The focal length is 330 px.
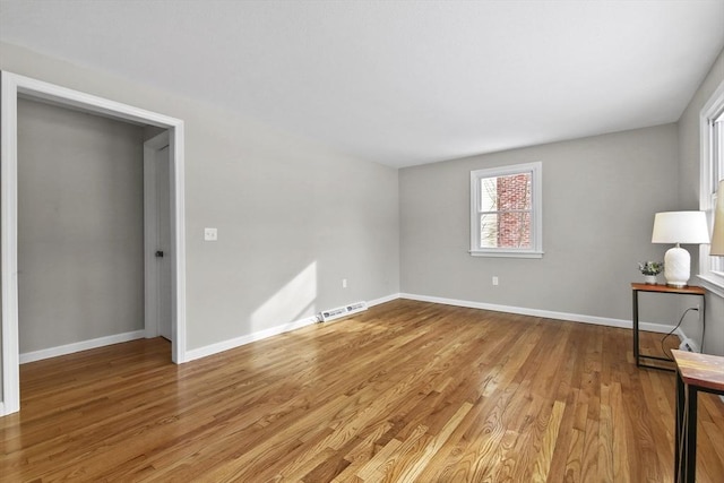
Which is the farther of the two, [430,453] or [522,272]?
[522,272]

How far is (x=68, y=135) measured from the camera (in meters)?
3.26

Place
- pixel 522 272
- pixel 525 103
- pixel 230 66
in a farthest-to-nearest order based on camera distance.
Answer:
pixel 522 272 → pixel 525 103 → pixel 230 66

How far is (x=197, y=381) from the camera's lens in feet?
8.31

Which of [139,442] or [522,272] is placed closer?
[139,442]

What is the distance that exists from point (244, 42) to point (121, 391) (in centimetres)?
258

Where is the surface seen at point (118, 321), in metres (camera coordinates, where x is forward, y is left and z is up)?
(3.58, 2.66, -0.88)

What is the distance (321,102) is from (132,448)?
9.34ft

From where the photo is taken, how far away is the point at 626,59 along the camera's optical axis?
232cm

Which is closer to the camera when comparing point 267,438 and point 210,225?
point 267,438

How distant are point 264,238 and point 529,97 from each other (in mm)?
2967

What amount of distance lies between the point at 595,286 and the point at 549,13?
3428 mm

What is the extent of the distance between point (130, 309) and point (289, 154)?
251cm

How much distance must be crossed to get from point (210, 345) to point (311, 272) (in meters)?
1.49

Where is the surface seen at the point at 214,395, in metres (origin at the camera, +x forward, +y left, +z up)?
(2.32, 1.04, -1.09)

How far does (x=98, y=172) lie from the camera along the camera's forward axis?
3475 millimetres

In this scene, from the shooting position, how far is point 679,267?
2.81m

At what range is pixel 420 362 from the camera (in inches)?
113

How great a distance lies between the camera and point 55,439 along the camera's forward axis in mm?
1812

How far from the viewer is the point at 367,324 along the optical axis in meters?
4.18

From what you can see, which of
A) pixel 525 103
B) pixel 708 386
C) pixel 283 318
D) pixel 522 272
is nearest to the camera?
pixel 708 386

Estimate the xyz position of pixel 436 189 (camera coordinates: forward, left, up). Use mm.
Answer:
(5398, -1218, 856)

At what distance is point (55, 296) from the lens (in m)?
3.17
